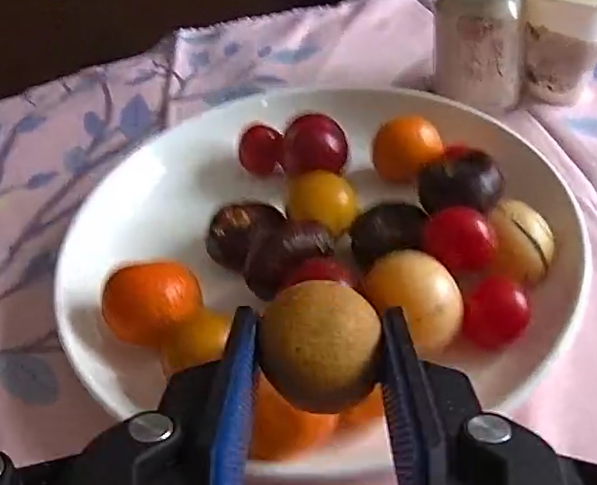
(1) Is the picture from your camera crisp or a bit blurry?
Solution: A bit blurry
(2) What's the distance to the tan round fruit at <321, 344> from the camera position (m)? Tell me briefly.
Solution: It's 0.110 m away.
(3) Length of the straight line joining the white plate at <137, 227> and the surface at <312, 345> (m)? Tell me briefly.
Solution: Approximately 0.210 m.
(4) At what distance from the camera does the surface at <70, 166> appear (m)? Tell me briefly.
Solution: The surface at <70, 166> sits about 0.378 m away.
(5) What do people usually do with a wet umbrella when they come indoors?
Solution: Leave it somewhere to dry
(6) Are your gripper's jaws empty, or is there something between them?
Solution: Something is between them
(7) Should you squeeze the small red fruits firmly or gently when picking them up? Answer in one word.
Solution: Gently
